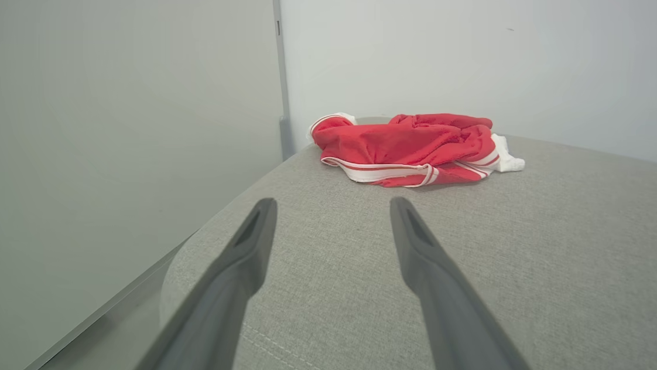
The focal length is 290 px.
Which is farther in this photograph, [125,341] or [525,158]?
[125,341]

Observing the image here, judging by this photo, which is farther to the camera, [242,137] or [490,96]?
[242,137]

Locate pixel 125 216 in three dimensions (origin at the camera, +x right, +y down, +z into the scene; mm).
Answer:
(-398, 61, 576)

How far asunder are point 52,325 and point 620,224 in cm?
81.7

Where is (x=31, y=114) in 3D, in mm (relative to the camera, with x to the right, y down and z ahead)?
(-427, -101, 413)

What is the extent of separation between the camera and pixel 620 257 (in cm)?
23.5

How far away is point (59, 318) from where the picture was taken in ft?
1.61

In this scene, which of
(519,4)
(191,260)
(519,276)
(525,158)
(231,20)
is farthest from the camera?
(231,20)

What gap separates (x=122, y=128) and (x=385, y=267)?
0.54m

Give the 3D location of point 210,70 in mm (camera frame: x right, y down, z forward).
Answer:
(-279, -270, 689)

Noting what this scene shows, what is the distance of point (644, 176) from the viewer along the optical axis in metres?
0.35

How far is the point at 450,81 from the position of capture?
68.9 centimetres

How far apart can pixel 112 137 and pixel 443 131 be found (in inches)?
21.99

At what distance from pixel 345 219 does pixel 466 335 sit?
0.830 ft

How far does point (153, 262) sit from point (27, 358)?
246 mm

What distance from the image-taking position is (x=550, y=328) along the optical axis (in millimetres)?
197

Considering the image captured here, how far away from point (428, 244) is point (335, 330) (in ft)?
0.56

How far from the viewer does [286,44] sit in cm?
88.4

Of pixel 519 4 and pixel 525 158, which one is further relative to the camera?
pixel 519 4

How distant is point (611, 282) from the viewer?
0.22 meters

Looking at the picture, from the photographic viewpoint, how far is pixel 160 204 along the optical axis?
642mm

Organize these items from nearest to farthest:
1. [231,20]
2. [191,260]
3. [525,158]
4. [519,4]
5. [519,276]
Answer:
[519,276] < [191,260] < [525,158] < [519,4] < [231,20]

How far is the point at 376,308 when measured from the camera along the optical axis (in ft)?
0.75
